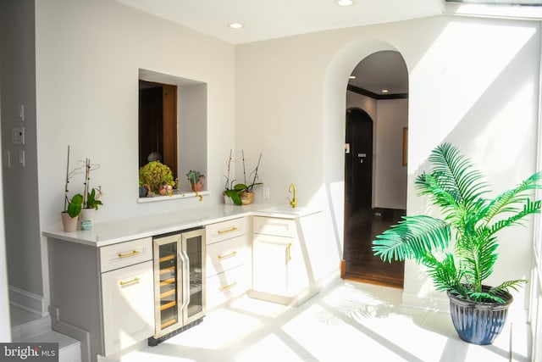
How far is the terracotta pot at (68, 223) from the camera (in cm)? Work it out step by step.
Endpoints: (66, 212), (66, 232)
Real size ~ 13.4 cm
Size in the image = 232 - 212 = 20 px
Focal length ~ 430 px
Distance from the camera = focal length * real size / size in the image = 430 * 13.4 / 20 = 288.1 cm
